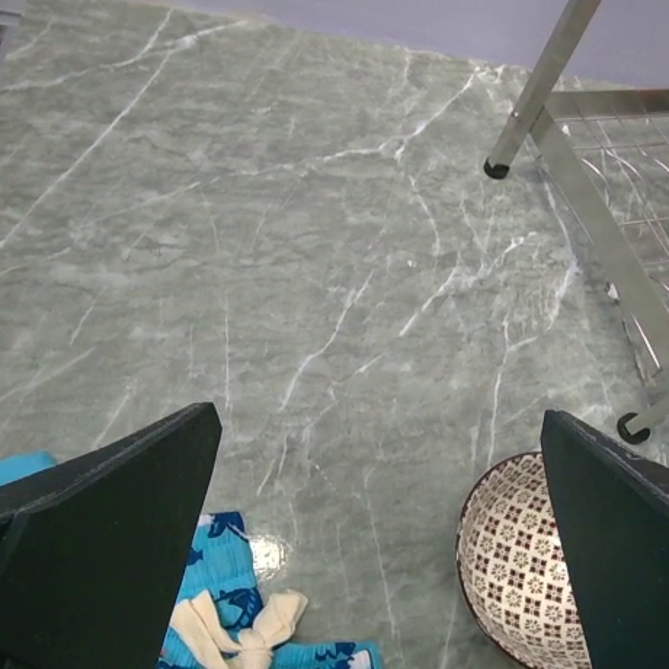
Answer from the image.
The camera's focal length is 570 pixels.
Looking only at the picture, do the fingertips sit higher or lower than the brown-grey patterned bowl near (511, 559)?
higher
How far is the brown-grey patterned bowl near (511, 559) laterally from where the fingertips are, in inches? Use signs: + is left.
-2.9
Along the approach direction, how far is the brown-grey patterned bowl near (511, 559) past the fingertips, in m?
0.044
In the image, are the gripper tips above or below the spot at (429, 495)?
above
